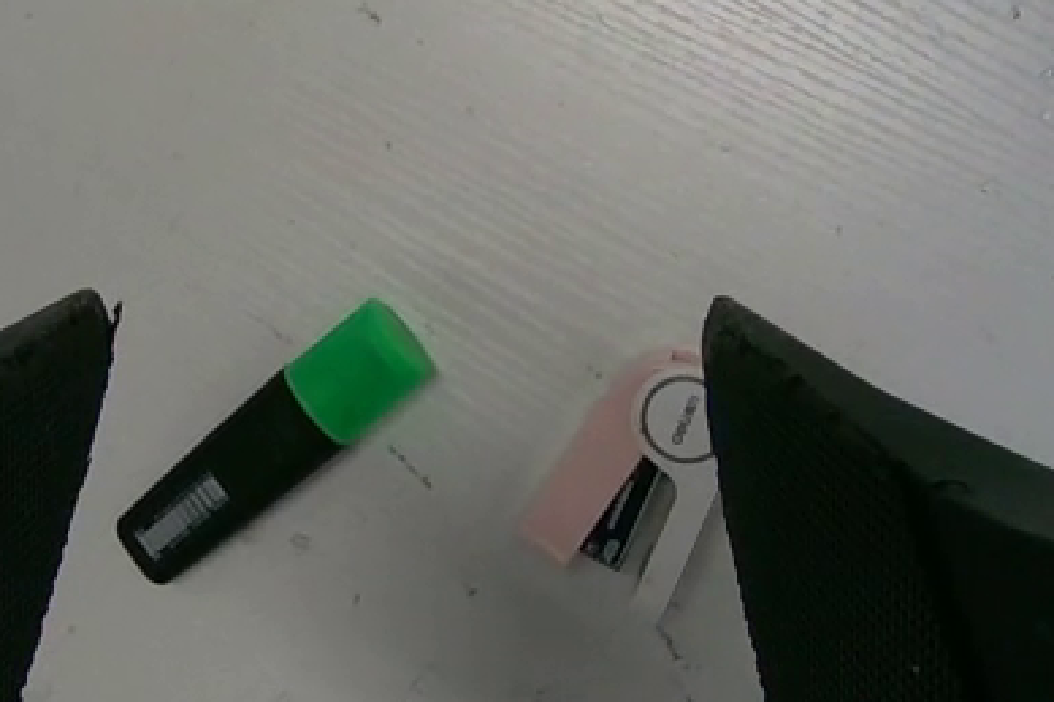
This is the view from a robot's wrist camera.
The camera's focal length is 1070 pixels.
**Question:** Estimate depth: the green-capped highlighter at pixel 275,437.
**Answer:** 289 millimeters.

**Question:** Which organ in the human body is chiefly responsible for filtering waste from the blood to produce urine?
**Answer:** The kidneys filter waste from the blood to produce urine.

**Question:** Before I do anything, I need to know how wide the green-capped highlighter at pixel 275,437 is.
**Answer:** 27 millimeters.

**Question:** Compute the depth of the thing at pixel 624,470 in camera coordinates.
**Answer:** 258 millimeters.

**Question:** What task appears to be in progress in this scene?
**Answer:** Picking up stationery items

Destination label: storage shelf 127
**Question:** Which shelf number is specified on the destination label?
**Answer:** The destination label specifies shelf 127.

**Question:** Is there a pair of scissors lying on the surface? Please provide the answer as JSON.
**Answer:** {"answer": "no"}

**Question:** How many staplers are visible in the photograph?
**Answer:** One stapler

